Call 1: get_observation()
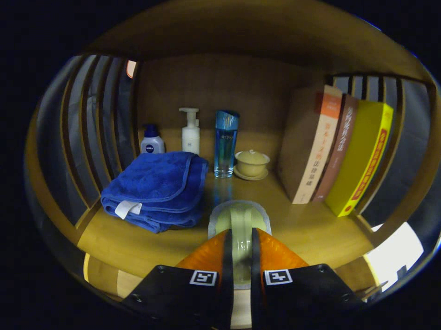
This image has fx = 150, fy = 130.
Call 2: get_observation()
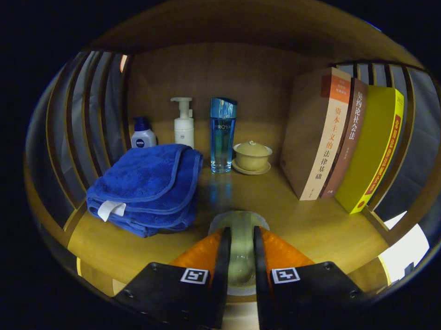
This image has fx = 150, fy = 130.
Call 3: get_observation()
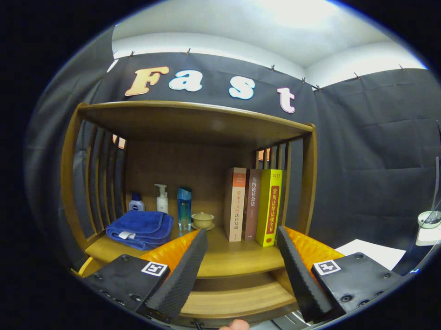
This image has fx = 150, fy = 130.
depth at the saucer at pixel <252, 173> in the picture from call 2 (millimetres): 330
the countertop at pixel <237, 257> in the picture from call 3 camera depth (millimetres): 339
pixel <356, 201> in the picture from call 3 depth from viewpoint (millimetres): 809
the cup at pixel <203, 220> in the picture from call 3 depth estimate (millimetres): 522
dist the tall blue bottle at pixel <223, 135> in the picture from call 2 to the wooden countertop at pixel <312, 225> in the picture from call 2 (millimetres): 259
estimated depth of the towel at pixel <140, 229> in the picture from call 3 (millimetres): 353
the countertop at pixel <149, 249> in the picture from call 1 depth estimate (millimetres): 176
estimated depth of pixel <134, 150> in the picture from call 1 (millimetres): 401
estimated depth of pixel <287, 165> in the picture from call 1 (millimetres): 357
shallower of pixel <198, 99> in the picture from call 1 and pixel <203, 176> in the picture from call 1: pixel <203, 176> in the picture from call 1
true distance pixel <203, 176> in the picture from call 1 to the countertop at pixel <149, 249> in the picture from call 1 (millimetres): 169
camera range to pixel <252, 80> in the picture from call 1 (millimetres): 336
